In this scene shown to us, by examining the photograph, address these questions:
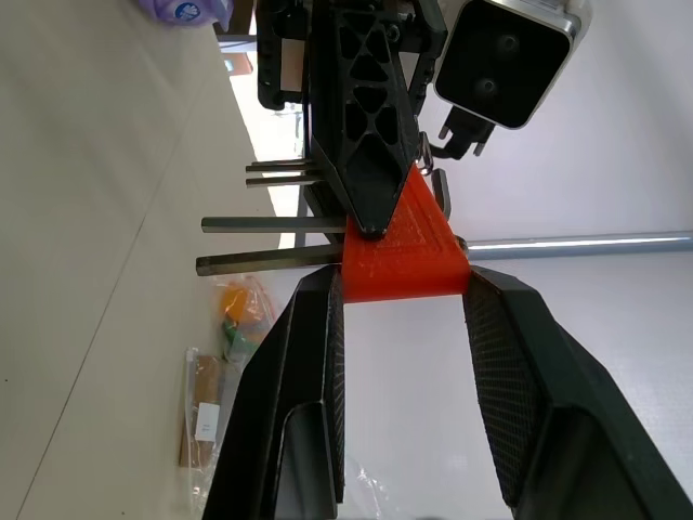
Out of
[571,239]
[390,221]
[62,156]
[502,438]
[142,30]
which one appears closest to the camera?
[502,438]

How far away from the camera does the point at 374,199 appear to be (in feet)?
0.36

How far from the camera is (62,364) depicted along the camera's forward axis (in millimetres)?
313

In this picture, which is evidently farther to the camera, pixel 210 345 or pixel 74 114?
pixel 210 345

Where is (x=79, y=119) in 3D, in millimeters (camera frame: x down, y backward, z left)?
(-118, -358, 223)

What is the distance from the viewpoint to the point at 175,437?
474 mm

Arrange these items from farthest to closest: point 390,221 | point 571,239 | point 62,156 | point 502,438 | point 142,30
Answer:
point 571,239, point 142,30, point 62,156, point 390,221, point 502,438

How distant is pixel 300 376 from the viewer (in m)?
0.06

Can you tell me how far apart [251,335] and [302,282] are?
0.50 metres

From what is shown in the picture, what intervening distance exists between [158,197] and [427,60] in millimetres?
408

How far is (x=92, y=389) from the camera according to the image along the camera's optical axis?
345 millimetres

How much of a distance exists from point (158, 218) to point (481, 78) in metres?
0.41

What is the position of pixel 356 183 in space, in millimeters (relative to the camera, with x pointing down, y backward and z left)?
(-19, -110, -3)

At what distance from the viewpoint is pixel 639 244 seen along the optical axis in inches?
33.78

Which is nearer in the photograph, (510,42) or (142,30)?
(510,42)

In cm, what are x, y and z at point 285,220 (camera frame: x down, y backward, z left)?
(-1.1, -12.3, 1.7)

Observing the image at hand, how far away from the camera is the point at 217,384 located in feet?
1.70

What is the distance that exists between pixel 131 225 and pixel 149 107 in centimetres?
14.8

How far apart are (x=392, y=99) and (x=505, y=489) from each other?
0.314 ft

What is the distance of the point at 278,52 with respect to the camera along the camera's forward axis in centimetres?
14.1

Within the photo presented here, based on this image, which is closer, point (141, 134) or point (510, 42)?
point (510, 42)

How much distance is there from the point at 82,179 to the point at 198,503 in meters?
0.36

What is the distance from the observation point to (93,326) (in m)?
0.35
